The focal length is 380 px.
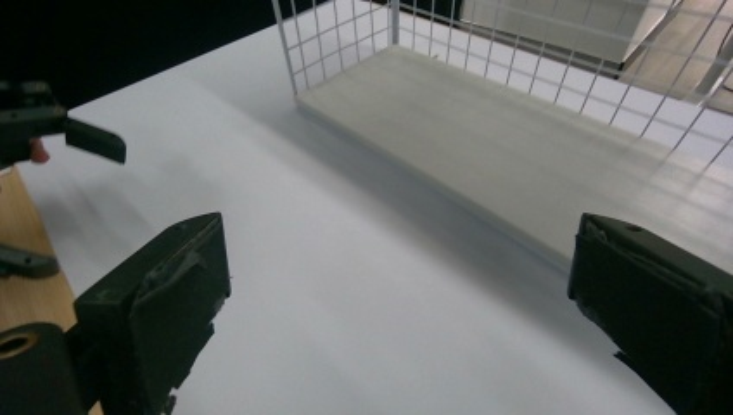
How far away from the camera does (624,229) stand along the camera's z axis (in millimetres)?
80

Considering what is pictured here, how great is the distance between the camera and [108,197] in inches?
12.85

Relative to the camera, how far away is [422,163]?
0.31m

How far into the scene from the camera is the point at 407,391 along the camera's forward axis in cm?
21.0

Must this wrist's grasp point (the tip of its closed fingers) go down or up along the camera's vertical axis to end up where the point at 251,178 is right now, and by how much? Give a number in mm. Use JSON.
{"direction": "up", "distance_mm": 31}

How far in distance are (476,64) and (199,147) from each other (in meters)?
0.31

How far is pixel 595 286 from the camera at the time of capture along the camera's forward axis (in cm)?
8.2

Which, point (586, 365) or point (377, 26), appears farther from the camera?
point (377, 26)

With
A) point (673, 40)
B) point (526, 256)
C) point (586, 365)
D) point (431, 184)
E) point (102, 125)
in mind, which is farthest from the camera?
point (673, 40)

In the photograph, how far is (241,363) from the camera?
0.23 metres

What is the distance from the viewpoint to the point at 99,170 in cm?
35.2

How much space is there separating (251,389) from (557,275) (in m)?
0.20

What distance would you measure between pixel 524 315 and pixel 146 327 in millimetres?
224

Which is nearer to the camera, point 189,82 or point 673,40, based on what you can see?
point 189,82

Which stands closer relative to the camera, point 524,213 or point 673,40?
point 524,213

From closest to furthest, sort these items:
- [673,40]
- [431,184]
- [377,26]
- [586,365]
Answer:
[586,365]
[431,184]
[377,26]
[673,40]

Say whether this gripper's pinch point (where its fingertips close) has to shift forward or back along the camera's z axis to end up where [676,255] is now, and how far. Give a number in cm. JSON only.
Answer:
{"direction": "back", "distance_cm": 4.3}

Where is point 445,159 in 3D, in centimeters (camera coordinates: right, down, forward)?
(6.5, -3.8, 30.7)

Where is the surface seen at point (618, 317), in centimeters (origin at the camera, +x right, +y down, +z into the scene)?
(5.2, 2.3, 7.6)

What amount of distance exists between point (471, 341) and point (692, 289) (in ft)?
0.58

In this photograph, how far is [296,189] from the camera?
0.32 metres

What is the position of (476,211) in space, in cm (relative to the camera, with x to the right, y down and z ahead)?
(8.2, 0.4, 27.9)

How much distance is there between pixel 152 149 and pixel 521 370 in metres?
0.37

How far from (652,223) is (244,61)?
1.501ft

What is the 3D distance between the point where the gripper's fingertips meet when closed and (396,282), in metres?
0.15

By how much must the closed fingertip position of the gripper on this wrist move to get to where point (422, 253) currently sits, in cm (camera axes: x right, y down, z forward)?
(3.2, 2.6, 15.6)

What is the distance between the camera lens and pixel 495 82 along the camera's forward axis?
380 mm
